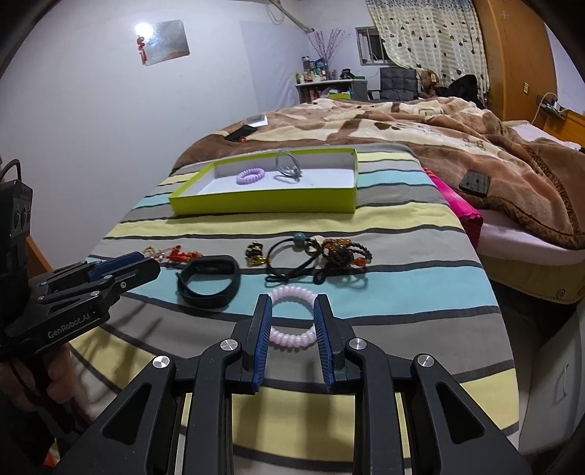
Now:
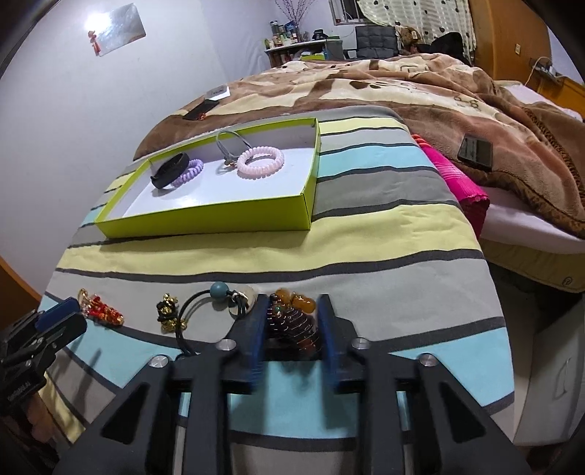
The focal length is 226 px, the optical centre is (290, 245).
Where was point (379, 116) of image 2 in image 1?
[398, 151]
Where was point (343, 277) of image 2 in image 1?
[378, 234]
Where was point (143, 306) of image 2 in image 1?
[227, 252]
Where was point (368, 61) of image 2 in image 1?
[391, 104]
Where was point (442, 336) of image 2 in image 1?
[440, 265]
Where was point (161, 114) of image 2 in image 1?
[197, 131]
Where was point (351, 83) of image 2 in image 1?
[375, 124]
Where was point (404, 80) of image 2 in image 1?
[421, 123]
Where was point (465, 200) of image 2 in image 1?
[463, 217]
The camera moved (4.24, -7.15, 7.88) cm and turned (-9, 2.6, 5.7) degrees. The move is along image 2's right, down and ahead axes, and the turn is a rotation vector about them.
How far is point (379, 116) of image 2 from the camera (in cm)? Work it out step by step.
In image 1: (398, 151)
Lens distortion: too large to triangulate
Depth by eye ≈ 27.8 cm
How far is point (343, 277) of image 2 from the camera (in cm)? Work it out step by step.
In image 1: (378, 234)
Lens distortion: small
With the camera's turn undone = (378, 234) rotated by (9, -2.6, -5.7) degrees = (365, 190)
Parallax in y = 190 − 277 = -87 px
Pixels from centre = 190 − 245 = -55 px
Depth = (focal length × move down − pixels from centre × move ahead) / parallax = (226 × (-7.15) − (-55) × 7.88) / (-87) = (-1615.9 − (-433.4)) / (-87) = -1182.5 / (-87) = 13.6 cm
